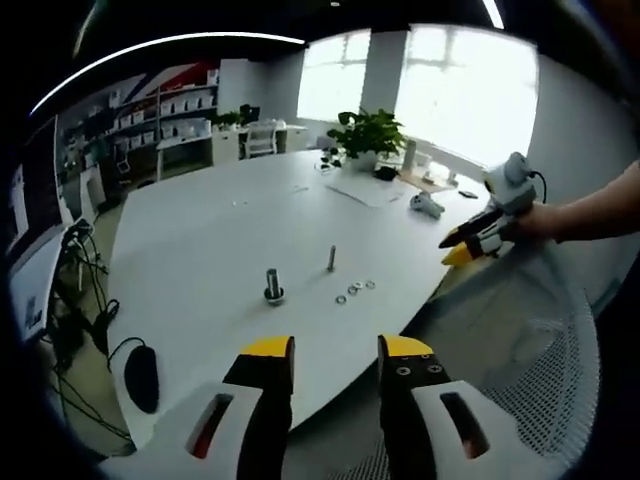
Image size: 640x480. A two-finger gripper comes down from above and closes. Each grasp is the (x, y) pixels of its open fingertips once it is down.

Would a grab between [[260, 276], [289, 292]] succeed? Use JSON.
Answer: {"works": true}

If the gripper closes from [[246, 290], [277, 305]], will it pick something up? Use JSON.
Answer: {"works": false, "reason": "misses"}

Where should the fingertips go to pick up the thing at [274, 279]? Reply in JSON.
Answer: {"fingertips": [[259, 289], [286, 280]]}

